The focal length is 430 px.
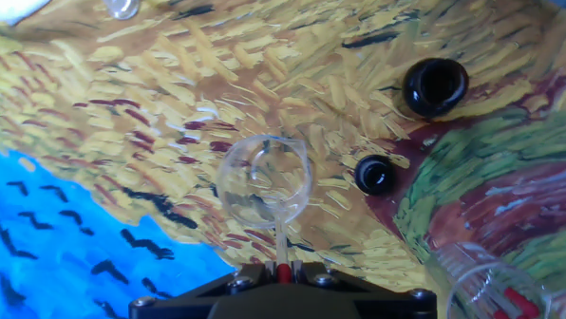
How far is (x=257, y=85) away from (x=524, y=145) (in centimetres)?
30.0

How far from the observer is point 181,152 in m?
0.496

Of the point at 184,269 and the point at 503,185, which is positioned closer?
the point at 503,185

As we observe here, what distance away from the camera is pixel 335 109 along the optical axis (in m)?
0.479

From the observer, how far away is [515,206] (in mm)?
468

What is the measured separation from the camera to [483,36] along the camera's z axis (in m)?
0.461

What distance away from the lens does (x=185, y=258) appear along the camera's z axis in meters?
0.502

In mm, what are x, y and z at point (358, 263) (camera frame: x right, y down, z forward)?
(85, 117, 485)

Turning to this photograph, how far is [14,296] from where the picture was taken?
0.519 m

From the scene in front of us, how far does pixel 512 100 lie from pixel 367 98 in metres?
0.156

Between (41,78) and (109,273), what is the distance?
241 millimetres

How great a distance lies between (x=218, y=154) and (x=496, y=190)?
1.019 ft

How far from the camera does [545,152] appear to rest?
0.462 m

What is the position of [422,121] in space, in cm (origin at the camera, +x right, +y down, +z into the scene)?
(15.4, -4.3, 47.2)

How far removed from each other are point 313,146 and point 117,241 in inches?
10.01

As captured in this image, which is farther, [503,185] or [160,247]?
[160,247]

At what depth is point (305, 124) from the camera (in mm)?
482

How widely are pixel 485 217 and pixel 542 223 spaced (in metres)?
0.061

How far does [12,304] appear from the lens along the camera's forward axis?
0.520 m

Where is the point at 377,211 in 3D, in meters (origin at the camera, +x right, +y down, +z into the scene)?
(0.106, 0.058, 0.481)
